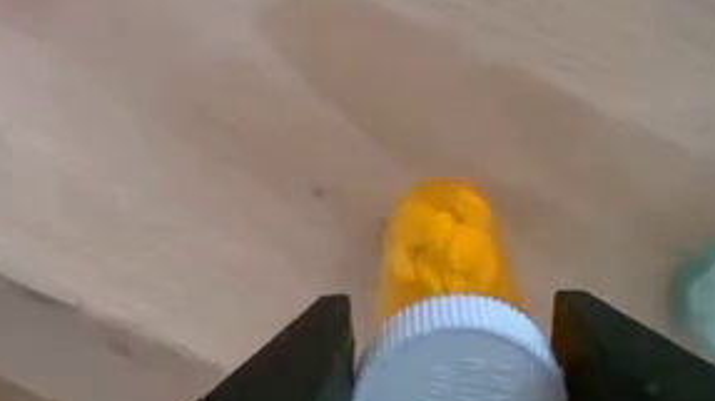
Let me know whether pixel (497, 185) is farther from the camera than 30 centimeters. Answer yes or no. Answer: No.
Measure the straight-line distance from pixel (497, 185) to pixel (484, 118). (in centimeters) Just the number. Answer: 1.3
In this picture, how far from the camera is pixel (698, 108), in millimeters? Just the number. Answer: 153
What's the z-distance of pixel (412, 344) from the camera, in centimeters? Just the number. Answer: 9.1
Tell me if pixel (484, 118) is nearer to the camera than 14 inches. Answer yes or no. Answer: Yes.
